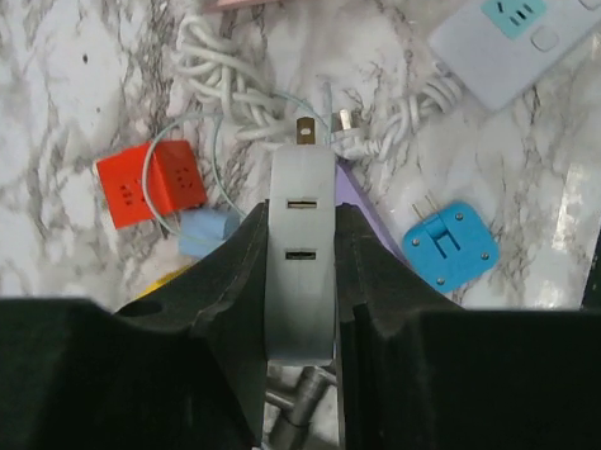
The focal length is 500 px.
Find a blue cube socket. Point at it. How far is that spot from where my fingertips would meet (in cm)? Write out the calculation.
Where the fingertips would meet: at (310, 217), depth ≈ 14.9 cm
Blue cube socket: at (450, 249), depth ≈ 38.6 cm
Forward = object depth − fingertip depth = 38.6 − 14.9 = 23.7 cm
Right of the fingertips ≈ 9.9 cm
Down from the fingertips ≈ 5.5 cm
Straight-line distance = √(forward² + right² + down²) = √(23.7² + 9.9² + 5.5²) = 26.3 cm
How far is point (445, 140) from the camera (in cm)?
39.9
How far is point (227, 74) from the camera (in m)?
0.387
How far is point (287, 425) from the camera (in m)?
0.414
